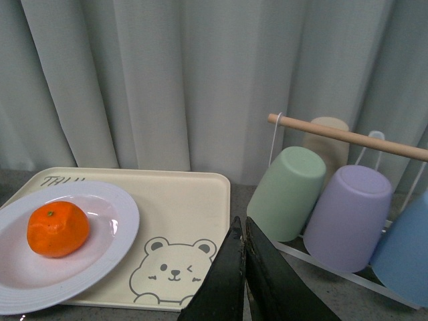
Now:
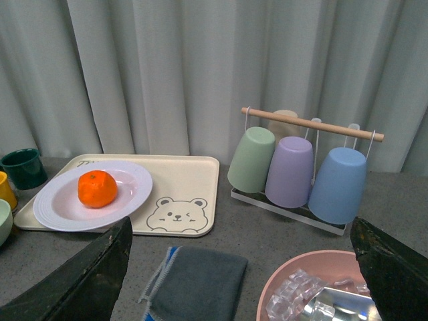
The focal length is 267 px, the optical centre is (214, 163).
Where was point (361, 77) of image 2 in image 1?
out of view
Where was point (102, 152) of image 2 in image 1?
[75, 164]
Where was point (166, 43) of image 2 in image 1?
[159, 18]
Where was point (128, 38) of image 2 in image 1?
[103, 9]
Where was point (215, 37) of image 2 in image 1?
[231, 9]
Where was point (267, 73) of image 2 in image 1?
[299, 65]
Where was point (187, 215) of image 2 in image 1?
[189, 269]
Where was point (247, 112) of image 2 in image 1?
[278, 121]
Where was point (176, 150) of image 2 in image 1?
[173, 163]
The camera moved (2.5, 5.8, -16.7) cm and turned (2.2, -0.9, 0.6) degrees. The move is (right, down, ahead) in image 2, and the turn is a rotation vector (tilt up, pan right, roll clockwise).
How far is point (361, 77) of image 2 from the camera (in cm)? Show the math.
Match in image 1: out of view, so can't triangulate
Estimated depth ~ 55.8 cm
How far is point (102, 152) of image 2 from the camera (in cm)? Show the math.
Match in image 1: (75, 164)
Lens distortion: small
Without the rotation = (75, 164) rotated by (-2.2, 0.9, -0.6) degrees = (80, 176)
Disparity in y = 176 - 152 = 24 px
Pixels from centre = 176 - 163 = 13 px
Depth = (focal length * move down - pixels from centre * move ahead) / disparity = (267 * 5.8 - 13 * (-16.7)) / 24 = (1548.6 - (-217.1)) / 24 = 1765.7 / 24 = 73.6 cm
